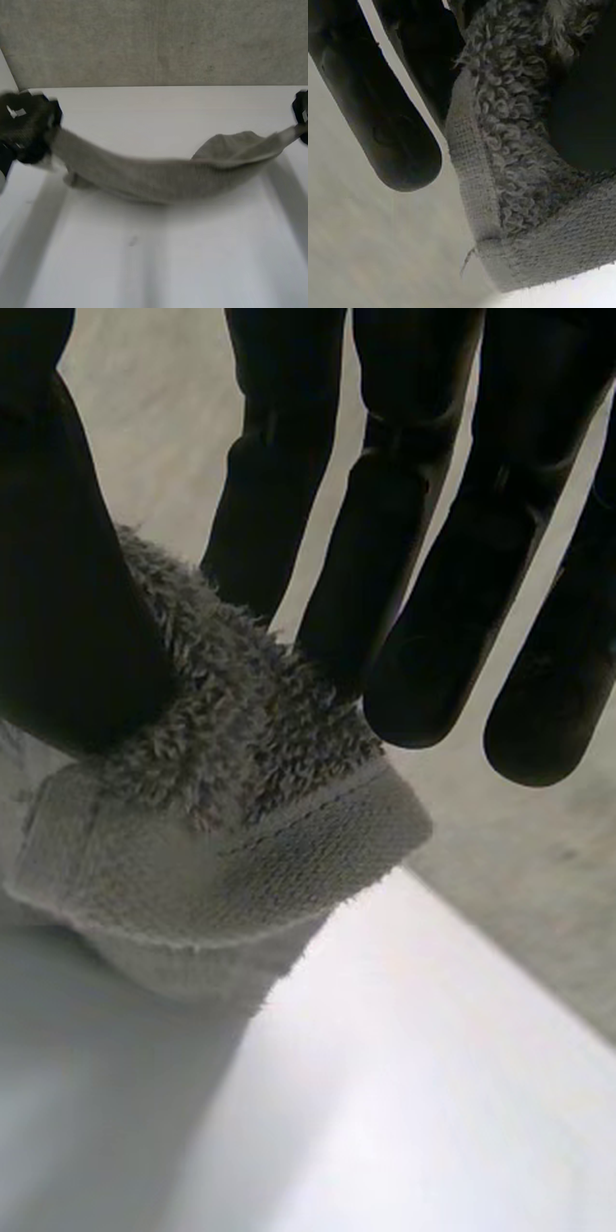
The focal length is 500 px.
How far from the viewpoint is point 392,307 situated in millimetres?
711

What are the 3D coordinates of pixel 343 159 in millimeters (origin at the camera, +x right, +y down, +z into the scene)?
(-155, 9, 697)

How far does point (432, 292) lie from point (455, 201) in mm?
133

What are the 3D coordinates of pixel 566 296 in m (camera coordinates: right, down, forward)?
(0.125, 0.172, 0.581)

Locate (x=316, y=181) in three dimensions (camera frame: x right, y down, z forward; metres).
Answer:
(-0.188, 0.037, 0.691)

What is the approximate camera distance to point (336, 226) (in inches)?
27.40

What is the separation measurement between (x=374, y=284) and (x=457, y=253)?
12.0 centimetres

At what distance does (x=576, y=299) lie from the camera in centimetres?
56.9

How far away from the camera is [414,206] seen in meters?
0.716

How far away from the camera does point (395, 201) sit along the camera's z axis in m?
0.711

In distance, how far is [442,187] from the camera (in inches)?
28.47

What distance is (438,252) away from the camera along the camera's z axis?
72.2cm

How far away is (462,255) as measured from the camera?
0.730 metres

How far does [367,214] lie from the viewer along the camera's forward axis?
70.3 cm
